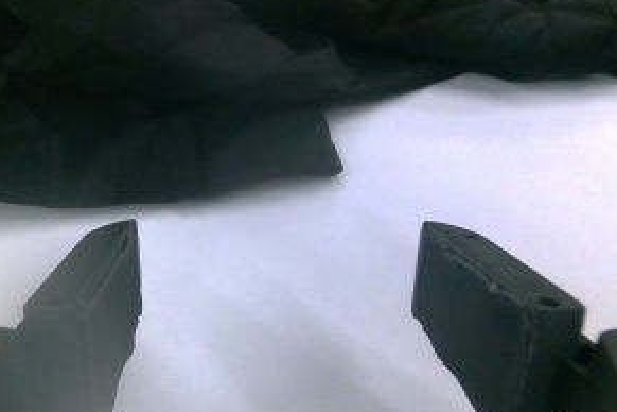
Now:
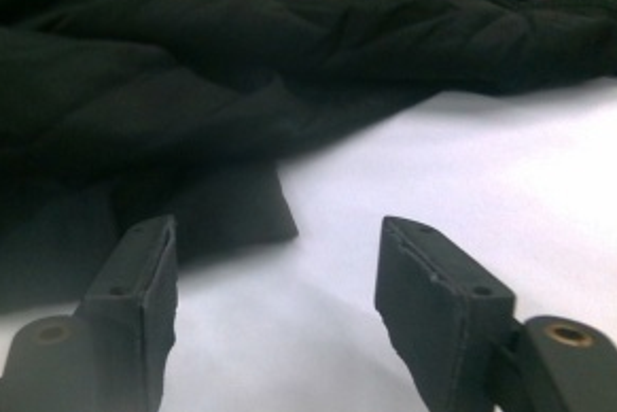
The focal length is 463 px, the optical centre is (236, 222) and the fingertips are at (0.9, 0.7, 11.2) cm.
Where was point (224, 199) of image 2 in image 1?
[283, 138]
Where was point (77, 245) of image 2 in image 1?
[163, 159]
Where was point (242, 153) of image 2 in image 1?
[299, 101]
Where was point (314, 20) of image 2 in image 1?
out of view
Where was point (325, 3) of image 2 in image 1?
out of view
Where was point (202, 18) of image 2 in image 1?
out of view
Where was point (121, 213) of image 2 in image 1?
[200, 136]
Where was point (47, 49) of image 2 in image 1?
out of view
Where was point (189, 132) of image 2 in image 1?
[260, 80]
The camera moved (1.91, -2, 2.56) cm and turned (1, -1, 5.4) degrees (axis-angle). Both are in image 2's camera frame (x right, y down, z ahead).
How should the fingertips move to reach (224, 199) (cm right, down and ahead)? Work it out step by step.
Match in image 1: (283, 138)
Lens distortion: small
Corrected for the turn = (283, 138) rotated by (-1, 1, -5.4) degrees = (283, 142)
Disparity in x = 283 − 224 = 59 px
Pixels from centre = 283 − 236 = 47 px
Depth = (focal length × move right − pixels from centre × move ahead) ÷ disparity = (463 × 1.91 − 47 × 2.56) ÷ 59 = (884.33 − 120.32) ÷ 59 = 764.01 ÷ 59 = 12.9 cm
Right of the camera = (x − centre x) × depth ÷ focal length = (224 − 236) × 12.9 ÷ 463 = -0.3 cm
Down from the camera = (y − centre y) × depth ÷ focal length = (199 − 222) × 12.9 ÷ 463 = -0.6 cm
Offset = (right, down, depth) − fingertips = (-0.3, -0.6, 12.9) − (0.9, 0.7, 11.2) = (-1.2, -1.3, 1.7) cm
Between the fingers? no
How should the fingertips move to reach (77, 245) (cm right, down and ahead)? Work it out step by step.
Match in image 1: (163, 159)
Lens distortion: small
Corrected for the turn = (163, 159) rotated by (-1, 1, -5.4) degrees = (166, 174)
Disparity in x = 166 − 77 = 89 px
Pixels from centre = 166 − 236 = -70 px
Depth = (focal length × move right − pixels from centre × move ahead) ÷ disparity = (463 × 1.91 − (-70) × 2.56) ÷ 89 = (884.33 − (-179.2)) ÷ 89 = 1063.53 ÷ 89 = 11.9 cm
Right of the camera = (x − centre x) × depth ÷ focal length = (77 − 236) × 11.9 ÷ 463 = -4.1 cm
Down from the camera = (y − centre y) × depth ÷ focal length = (245 − 222) × 11.9 ÷ 463 = 0.6 cm
Offset = (right, down, depth) − fingertips = (-4.1, 0.6, 11.9) − (0.9, 0.7, 11.2) = (-5.0, -0.1, 0.7) cm
Between the fingers? maybe
